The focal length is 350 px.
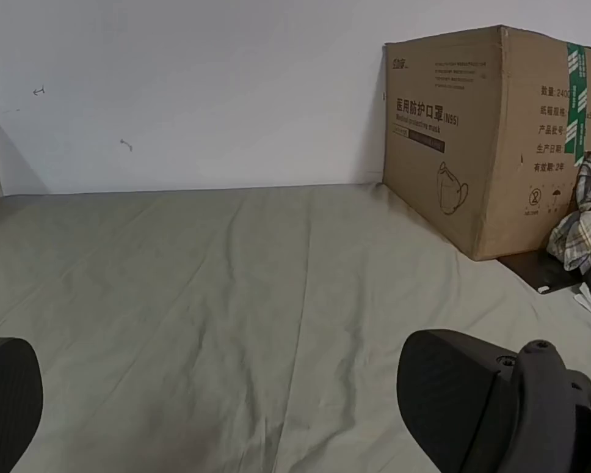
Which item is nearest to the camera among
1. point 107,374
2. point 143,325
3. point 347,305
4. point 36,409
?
point 36,409

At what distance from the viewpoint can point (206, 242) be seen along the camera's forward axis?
2.605 ft

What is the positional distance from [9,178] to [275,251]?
1118mm

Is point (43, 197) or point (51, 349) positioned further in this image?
point (43, 197)

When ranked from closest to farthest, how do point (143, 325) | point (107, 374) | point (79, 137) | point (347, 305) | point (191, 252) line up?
point (107, 374)
point (143, 325)
point (347, 305)
point (191, 252)
point (79, 137)

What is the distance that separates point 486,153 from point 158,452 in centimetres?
76.3

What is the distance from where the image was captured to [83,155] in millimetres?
1054

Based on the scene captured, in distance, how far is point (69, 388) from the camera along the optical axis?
1.227ft

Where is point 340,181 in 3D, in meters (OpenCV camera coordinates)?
(0.166, -0.196, 1.254)

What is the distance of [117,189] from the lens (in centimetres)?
113.3

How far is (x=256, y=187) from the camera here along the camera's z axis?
121.4 cm

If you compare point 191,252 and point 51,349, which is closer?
point 51,349

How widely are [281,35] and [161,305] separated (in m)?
0.905

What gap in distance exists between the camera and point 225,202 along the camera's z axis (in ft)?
3.409

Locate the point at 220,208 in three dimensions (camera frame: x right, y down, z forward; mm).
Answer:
(-215, -78, 984)

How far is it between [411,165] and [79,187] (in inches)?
45.57

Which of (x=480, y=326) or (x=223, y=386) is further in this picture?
(x=480, y=326)

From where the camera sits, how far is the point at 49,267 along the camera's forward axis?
627mm

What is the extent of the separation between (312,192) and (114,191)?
2.339 ft

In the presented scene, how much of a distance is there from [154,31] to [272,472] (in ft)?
3.844

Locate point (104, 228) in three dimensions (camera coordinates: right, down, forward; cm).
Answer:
(-50.2, -0.8, 82.5)

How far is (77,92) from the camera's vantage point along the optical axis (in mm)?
953

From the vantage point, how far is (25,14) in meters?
0.780
